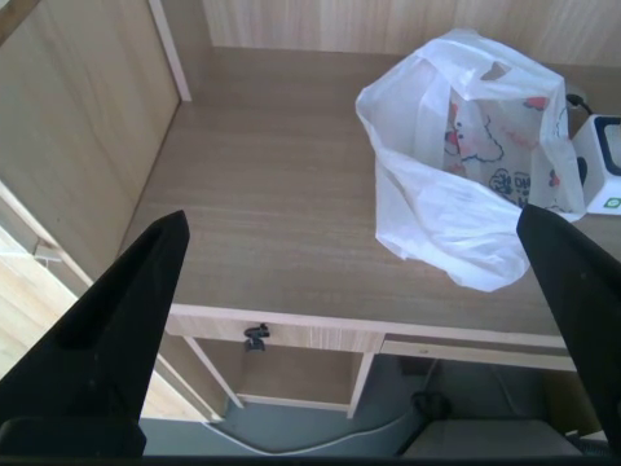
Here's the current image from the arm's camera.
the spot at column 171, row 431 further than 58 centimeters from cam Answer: Yep
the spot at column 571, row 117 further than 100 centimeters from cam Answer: Nope
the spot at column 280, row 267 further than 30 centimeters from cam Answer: Yep
